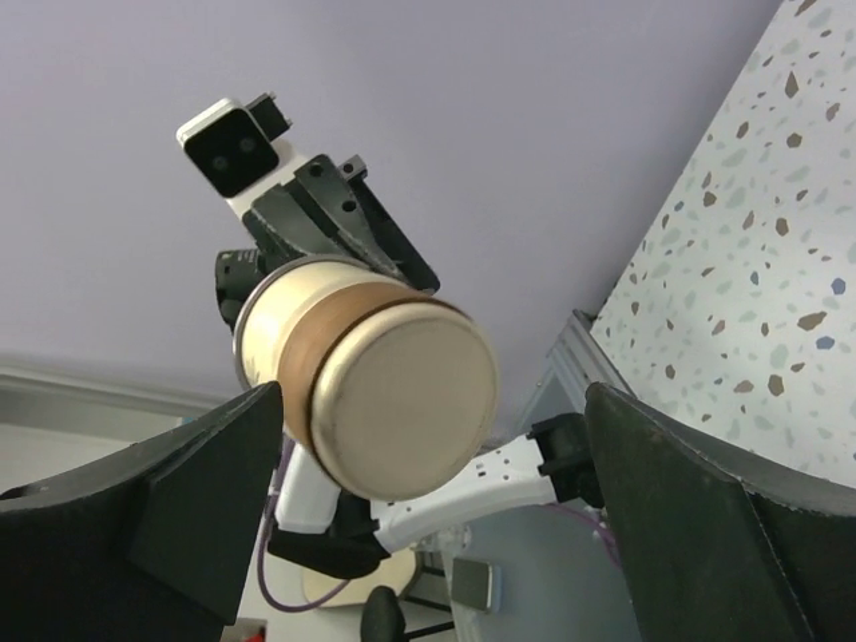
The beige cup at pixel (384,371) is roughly 5.9 centimetres across.
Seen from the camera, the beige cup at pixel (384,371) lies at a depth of 15.2 centimetres.
